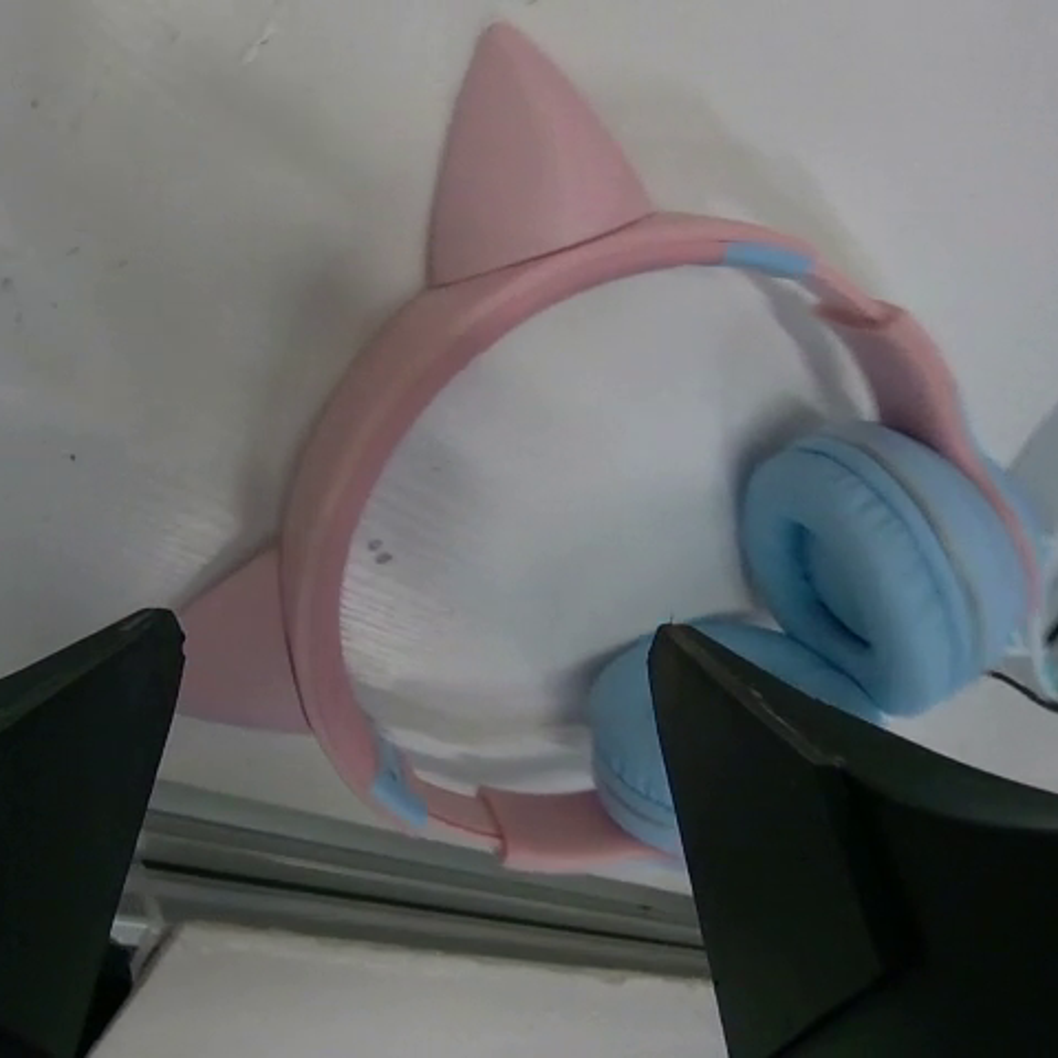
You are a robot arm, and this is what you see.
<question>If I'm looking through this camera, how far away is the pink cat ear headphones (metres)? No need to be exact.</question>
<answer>0.21</answer>
